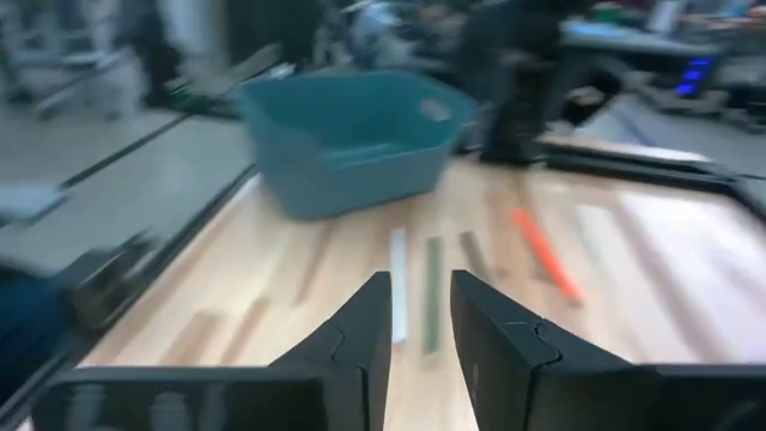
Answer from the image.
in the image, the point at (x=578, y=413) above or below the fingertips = below
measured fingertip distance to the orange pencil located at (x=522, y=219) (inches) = 17.2
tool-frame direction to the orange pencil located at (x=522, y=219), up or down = down
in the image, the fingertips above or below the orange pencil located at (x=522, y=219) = below
